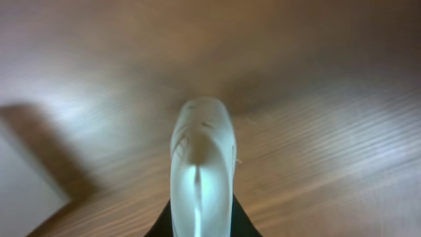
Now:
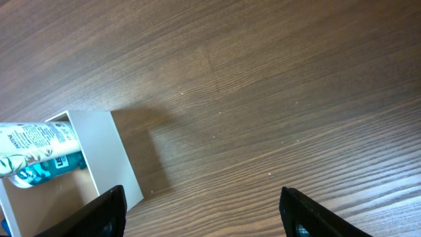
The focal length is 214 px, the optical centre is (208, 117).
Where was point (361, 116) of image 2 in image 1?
[347, 87]
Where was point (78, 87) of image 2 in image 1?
out of view
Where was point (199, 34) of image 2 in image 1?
out of view
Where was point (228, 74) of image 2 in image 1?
[180, 38]
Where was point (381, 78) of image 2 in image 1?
[373, 36]
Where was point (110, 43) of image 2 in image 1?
out of view
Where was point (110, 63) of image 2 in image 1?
[14, 30]
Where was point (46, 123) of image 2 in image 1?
out of view
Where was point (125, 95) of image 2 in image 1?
[46, 74]
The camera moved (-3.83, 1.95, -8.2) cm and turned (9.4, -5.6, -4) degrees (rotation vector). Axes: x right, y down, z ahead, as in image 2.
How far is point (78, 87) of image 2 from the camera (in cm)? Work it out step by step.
Match in image 1: out of view, so can't triangulate
Estimated depth ≈ 43.7 cm
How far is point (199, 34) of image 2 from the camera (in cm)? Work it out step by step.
Match in image 1: out of view, so can't triangulate
Estimated depth ≈ 38.7 cm
